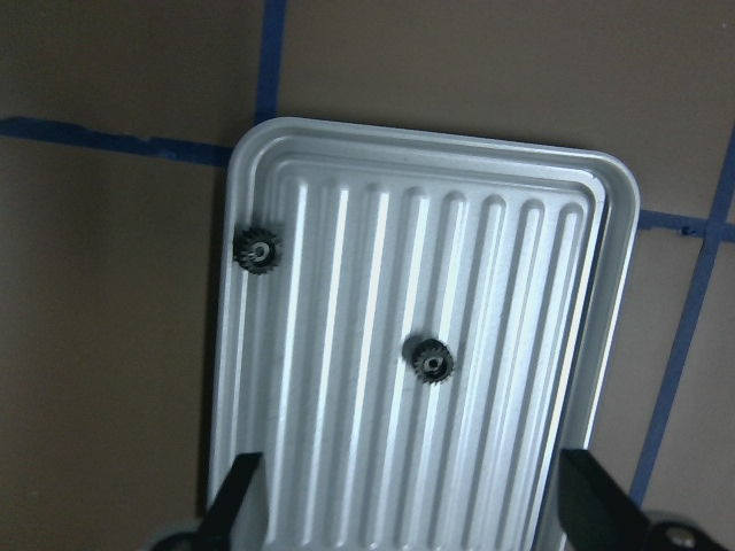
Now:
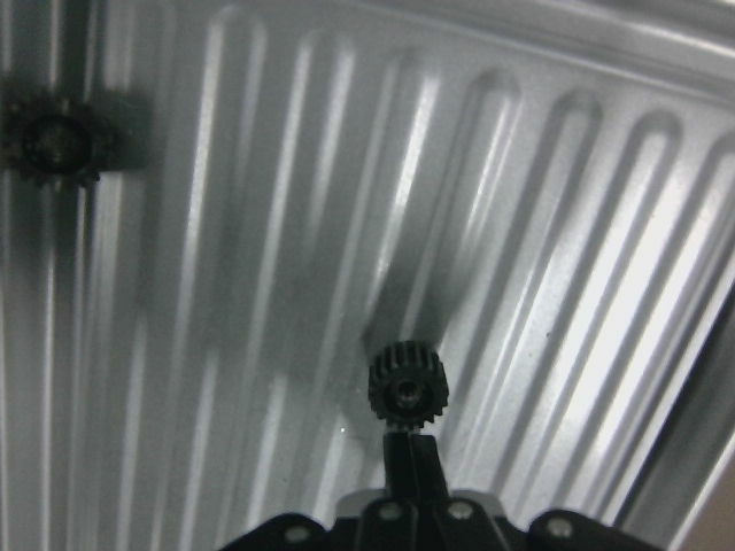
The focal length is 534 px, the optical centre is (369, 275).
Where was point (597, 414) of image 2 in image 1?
[535, 356]
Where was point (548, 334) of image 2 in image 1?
[500, 315]
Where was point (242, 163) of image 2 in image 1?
[338, 249]
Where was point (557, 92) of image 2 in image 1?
[483, 197]
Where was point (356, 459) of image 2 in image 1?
[408, 402]
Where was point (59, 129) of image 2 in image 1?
[261, 245]
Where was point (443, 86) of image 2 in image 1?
[431, 202]
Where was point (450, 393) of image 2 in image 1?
[455, 357]
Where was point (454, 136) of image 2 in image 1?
[438, 223]
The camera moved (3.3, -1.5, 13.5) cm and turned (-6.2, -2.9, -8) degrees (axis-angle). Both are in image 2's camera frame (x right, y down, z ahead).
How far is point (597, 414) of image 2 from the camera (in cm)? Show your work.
Same point in image 1: (535, 356)
Lens distortion: small
Corrected for the turn = (535, 356) rotated by (6.2, 2.9, 8) degrees = (554, 323)
Parallax in y = 323 - 414 = -91 px
Pixels from centre = 323 - 275 = 48 px
Depth = (focal length * move down - pixels from centre * move ahead) / parallax = (534 * (-1.5) - 48 * 13.5) / (-91) = (-801 - 648) / (-91) = -1449 / (-91) = 15.9 cm
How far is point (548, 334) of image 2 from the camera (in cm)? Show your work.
Same point in image 1: (500, 315)
Lens distortion: small
Corrected for the turn = (500, 315) rotated by (6.2, 2.9, 8) degrees = (525, 277)
Parallax in y = 277 - 334 = -57 px
Pixels from centre = 277 - 275 = 2 px
Depth = (focal length * move down - pixels from centre * move ahead) / parallax = (534 * (-1.5) - 2 * 13.5) / (-57) = (-801 - 27) / (-57) = -828 / (-57) = 14.5 cm
